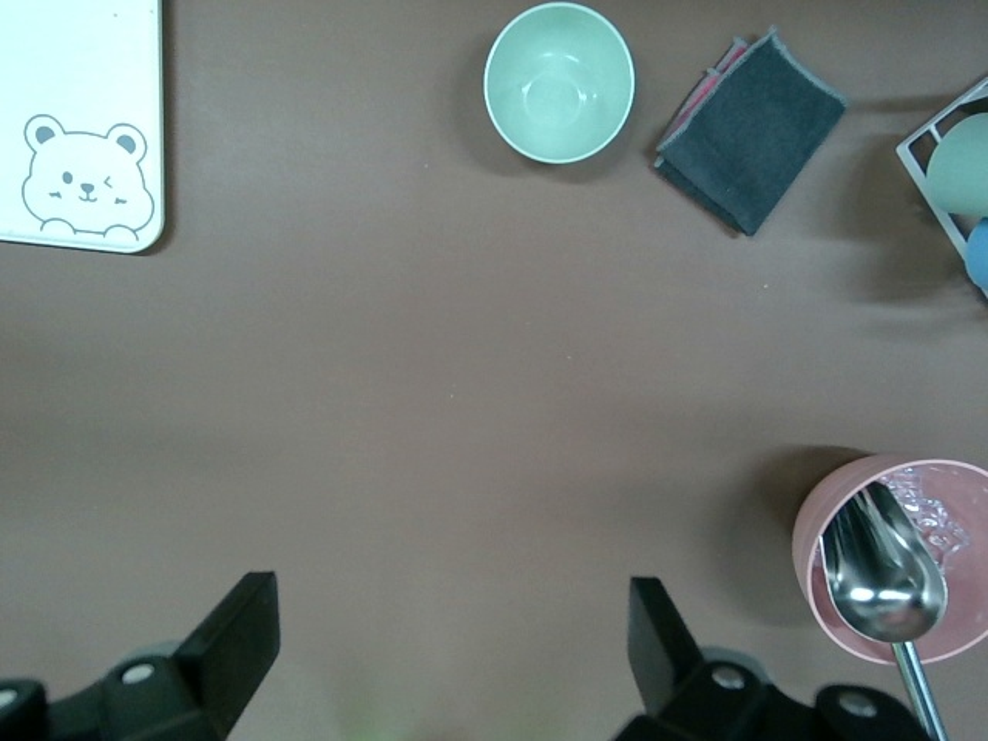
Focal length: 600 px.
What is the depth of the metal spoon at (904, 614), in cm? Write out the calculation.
Physical size ≈ 7.8 cm
Endpoints: (866, 637), (945, 591)
Size in pixels = √((945 − 866)² + (637 − 591)²) = 91 px
Depth = focal length × physical size / size in pixels = 600 × 7.8 / 91 = 51.4 cm
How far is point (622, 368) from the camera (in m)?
0.565
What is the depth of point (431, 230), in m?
0.539
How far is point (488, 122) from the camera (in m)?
0.522
